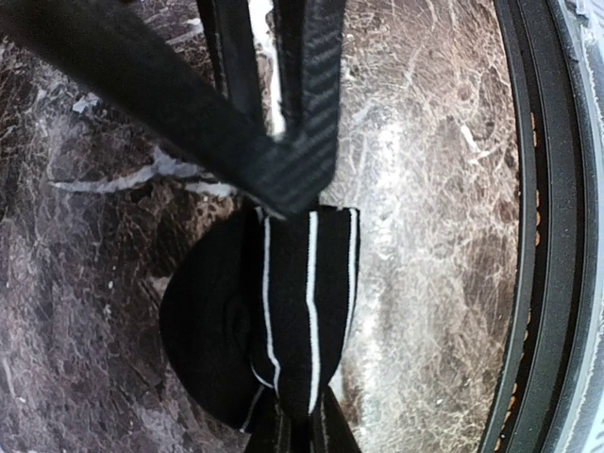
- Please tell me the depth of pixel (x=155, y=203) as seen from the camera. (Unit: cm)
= 10.0
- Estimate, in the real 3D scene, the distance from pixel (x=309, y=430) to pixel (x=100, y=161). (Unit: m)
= 0.107
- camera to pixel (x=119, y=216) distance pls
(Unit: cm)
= 9.9
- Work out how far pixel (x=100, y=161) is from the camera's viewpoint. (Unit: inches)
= 3.9
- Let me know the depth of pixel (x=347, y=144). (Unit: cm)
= 10.5
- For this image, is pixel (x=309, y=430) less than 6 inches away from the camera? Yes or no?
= yes
